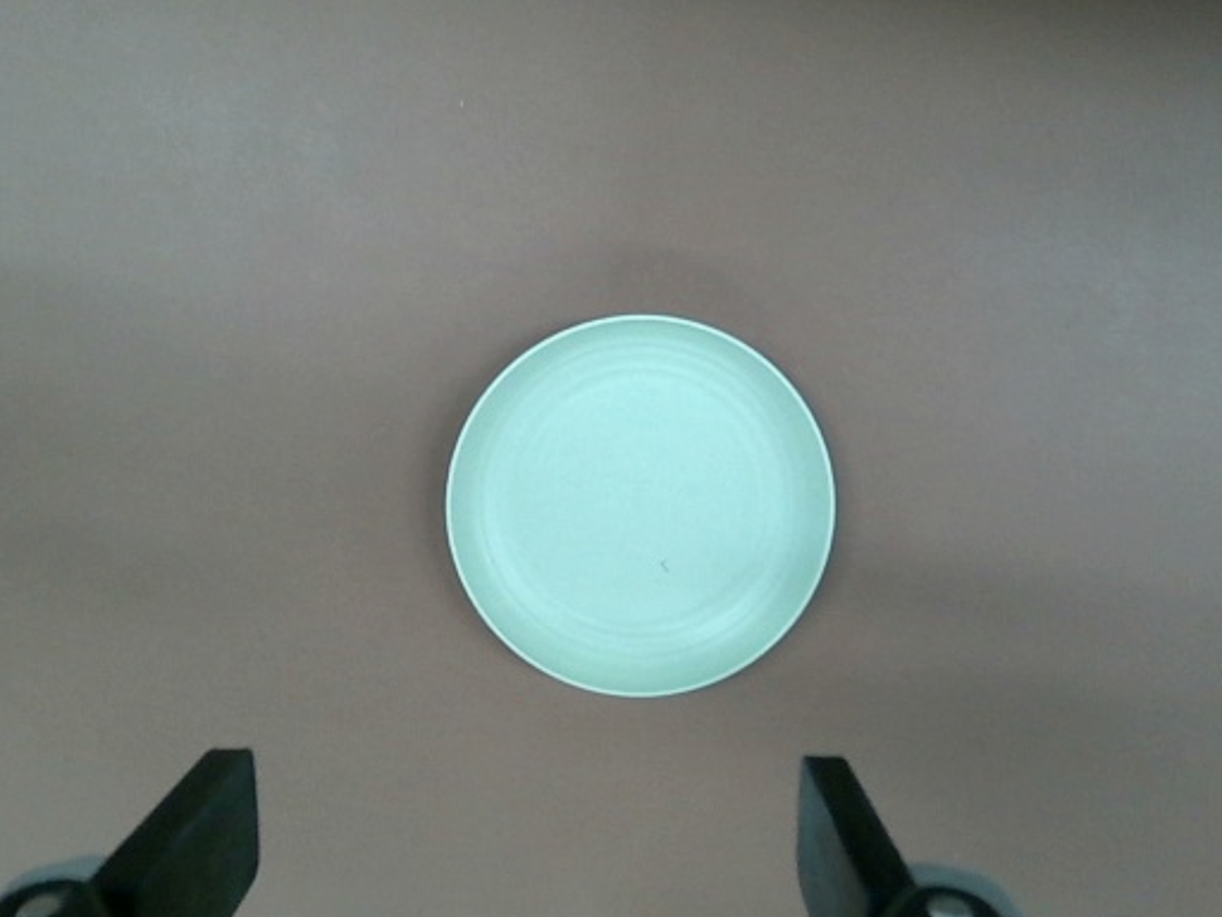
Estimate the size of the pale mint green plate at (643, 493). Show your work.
True span ≈ 22.6 cm
Edge pixels: (447, 506), (834, 506)
Span in the image = 834 - 447 = 387 px
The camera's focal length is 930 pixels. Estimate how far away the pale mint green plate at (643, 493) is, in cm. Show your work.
Depth = focal length · true span / span in the image = 930 · 22.6 / 387 = 54.3 cm
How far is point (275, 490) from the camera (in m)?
0.57
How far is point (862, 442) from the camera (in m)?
0.55
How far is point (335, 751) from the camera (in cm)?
58.4
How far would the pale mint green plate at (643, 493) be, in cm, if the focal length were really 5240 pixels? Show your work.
Depth = focal length · true span / span in the image = 5240 · 22.6 / 387 = 306.0 cm
